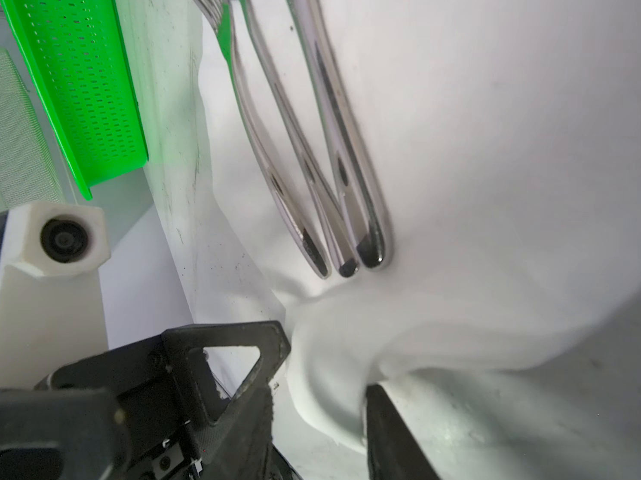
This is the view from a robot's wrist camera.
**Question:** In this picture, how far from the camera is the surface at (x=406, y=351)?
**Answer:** 96mm

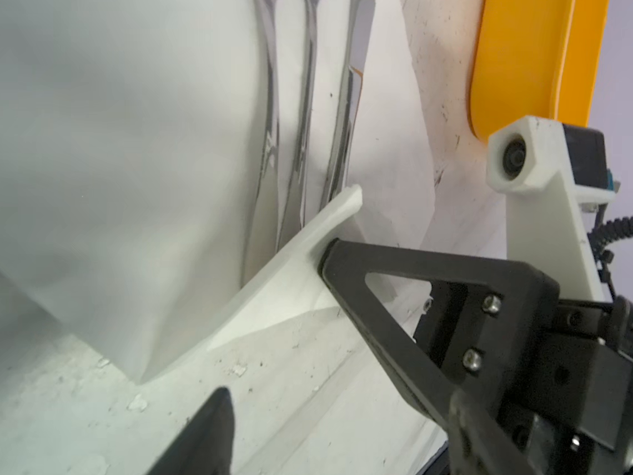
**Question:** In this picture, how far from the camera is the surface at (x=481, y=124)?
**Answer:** 282mm

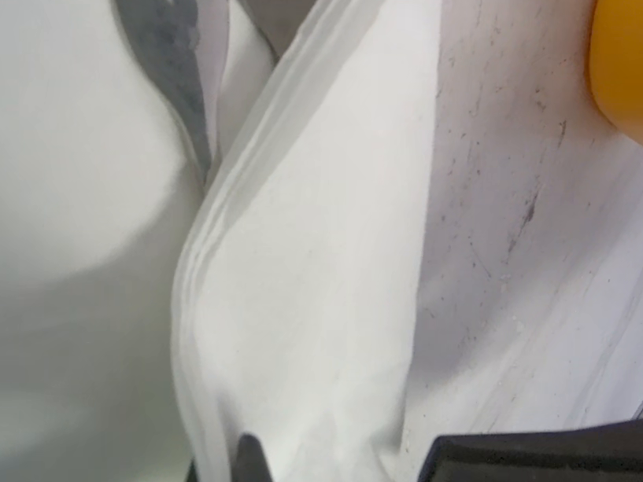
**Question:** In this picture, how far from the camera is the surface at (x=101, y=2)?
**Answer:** 71mm

